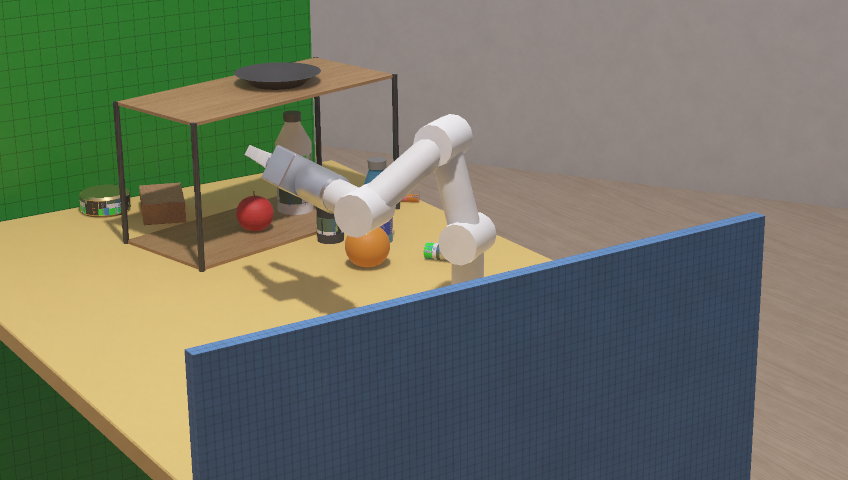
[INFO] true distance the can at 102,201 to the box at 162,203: 0.1m
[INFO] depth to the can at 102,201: 2.8m
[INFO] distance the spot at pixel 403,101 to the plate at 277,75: 3.1m
